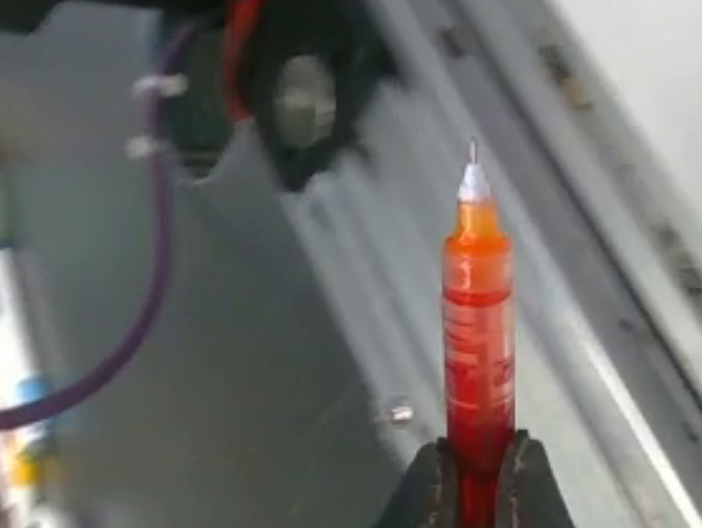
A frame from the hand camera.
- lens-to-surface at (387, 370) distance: 31.1 centimetres
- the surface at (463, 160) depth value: 27.1 centimetres
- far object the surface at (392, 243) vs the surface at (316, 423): the surface at (316, 423)
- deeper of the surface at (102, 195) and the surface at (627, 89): the surface at (102, 195)
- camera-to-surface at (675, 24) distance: 21.3 centimetres
